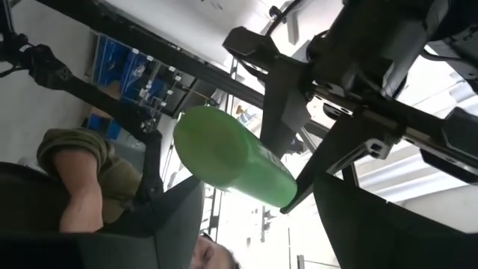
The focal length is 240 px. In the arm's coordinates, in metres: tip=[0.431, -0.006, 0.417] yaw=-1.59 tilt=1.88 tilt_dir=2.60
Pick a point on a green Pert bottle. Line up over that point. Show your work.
Green Pert bottle: pixel (225, 156)
Spot straight below the gripper: (262, 179)
Offset right in the picture ≈ 0.015 m (measured in the arm's xy plane; from this camera angle, the point appears left of the landing spot)
Offset up in the picture ≈ 0.005 m
Picture right, in the arm's axes = (cos(yaw), sin(yaw)) = (cos(-1.59), sin(-1.59)) = (-0.019, -1.000)
Picture up, in the arm's axes = (-sin(yaw), cos(yaw)) = (1.000, -0.019)
Move = offset right × picture right + offset up × picture up = 0.015 × (-0.019, -1.000) + 0.005 × (1.000, -0.019) = (0.005, -0.015) m
Goal = tip + move = (0.431, -0.006) + (0.005, -0.015) = (0.436, -0.021) m
Length of the move = √(0.005² + (-0.015)²) = 0.016 m
Lined up before moving (within 0.02 m)? 0.016 < 0.02, so yes
